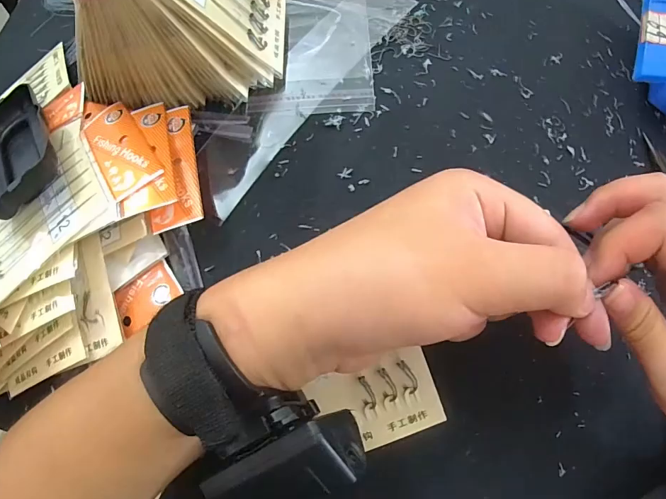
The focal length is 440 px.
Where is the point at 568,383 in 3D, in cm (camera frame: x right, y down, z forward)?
(13.2, 7.1, 21.1)

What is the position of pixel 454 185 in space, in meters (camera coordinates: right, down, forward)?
(0.044, -0.025, 0.159)

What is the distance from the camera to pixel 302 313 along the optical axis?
0.451 ft

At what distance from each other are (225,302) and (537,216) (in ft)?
0.392

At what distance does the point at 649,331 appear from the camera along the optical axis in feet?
0.469

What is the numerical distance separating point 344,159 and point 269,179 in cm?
4.2

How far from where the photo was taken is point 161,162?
211mm

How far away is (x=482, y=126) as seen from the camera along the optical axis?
0.803ft

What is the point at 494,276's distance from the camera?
126mm

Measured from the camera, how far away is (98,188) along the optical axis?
203 mm

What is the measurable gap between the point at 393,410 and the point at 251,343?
10.3cm

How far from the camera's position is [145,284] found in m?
0.224

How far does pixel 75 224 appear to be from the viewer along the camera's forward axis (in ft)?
0.640

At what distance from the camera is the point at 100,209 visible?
0.651 ft

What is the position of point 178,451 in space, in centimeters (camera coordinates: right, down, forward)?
(-6.4, 7.7, 15.3)
